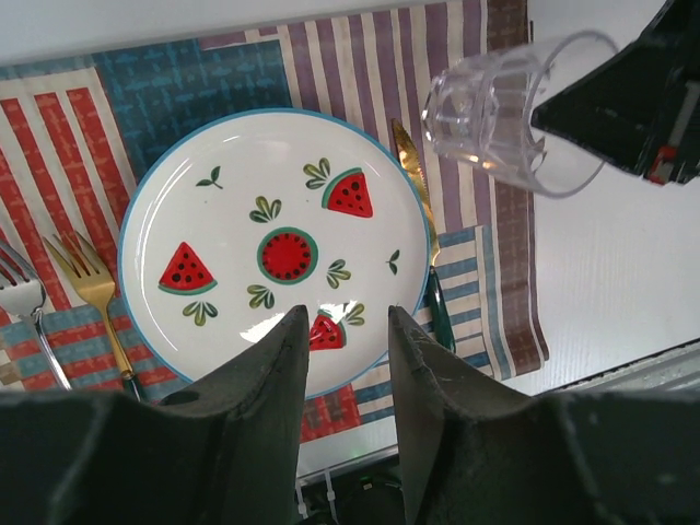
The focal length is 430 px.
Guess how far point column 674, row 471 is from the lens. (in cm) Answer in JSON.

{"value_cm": 3.1}

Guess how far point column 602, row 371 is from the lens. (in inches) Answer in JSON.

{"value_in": 16.8}

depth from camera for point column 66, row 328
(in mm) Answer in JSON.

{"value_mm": 279}

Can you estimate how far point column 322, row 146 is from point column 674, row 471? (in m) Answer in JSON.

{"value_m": 0.265}

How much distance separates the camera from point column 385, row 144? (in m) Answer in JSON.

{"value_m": 0.297}

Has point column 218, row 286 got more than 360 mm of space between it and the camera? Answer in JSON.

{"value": false}

